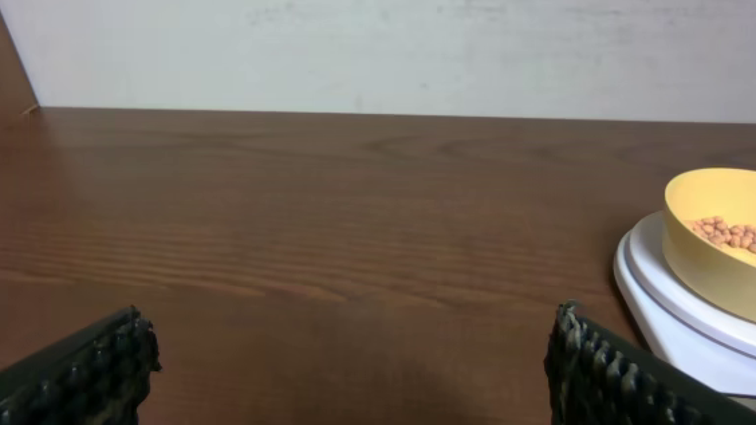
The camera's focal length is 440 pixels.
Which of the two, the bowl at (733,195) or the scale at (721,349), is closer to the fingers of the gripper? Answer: the scale
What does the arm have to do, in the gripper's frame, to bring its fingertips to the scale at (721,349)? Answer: right: 0.215 m / down: 0.125 m / forward: 0.114 m
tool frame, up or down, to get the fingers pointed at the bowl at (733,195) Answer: down
